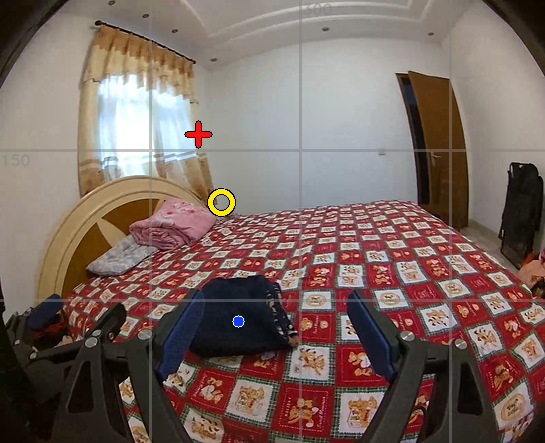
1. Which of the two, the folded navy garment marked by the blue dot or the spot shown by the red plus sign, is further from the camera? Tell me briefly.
It's the spot shown by the red plus sign.
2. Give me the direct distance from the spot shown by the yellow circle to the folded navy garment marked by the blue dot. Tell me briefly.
Approximately 7.5 ft.
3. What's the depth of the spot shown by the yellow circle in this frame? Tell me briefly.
8.3 ft.
